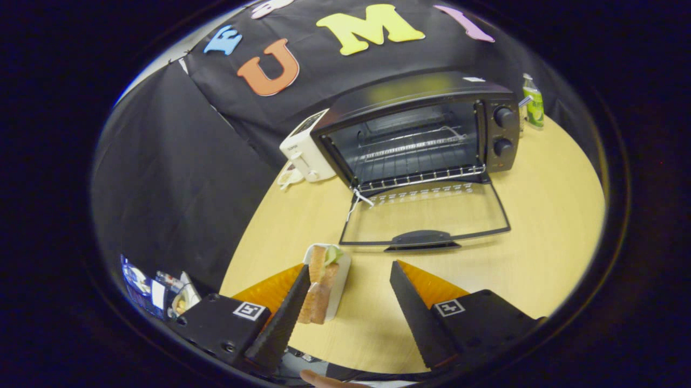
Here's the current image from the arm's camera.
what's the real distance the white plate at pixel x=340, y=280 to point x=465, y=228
8.9 inches.

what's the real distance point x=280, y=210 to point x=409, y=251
16.2 inches.

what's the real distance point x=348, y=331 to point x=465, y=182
14.7 inches.

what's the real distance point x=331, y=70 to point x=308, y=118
10.3 inches.

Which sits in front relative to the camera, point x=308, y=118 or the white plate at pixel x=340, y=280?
The white plate at pixel x=340, y=280.

